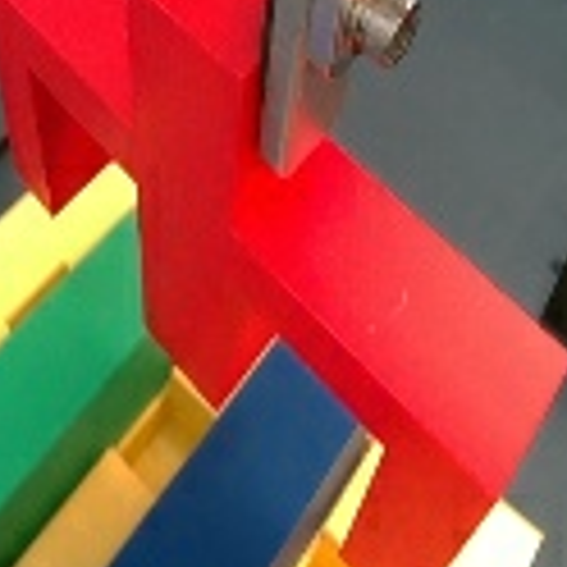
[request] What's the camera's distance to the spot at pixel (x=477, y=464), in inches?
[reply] The spot at pixel (x=477, y=464) sits about 5.6 inches away.
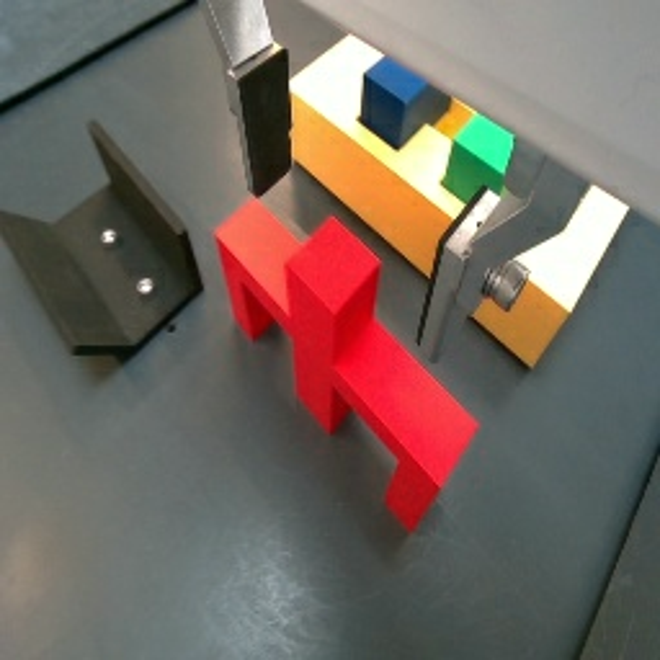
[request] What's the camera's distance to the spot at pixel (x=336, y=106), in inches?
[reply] The spot at pixel (x=336, y=106) sits about 11.6 inches away.
